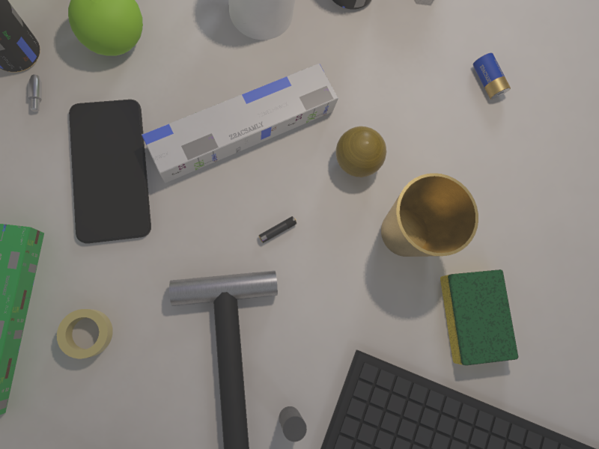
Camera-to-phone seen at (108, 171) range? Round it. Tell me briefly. The phone seen at (108, 171) sits about 0.52 meters away.
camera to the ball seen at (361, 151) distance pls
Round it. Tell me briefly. I'd estimate 0.50 meters.
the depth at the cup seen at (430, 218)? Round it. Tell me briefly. Around 0.54 meters.
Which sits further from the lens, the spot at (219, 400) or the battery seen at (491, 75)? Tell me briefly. The battery seen at (491, 75) is farther.
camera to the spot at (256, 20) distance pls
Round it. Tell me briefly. 0.54 meters.
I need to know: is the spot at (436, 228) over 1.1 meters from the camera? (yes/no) no
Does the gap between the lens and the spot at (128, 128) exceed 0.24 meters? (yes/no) yes
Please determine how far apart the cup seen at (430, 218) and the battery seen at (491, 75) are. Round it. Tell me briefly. It comes to 0.20 meters.
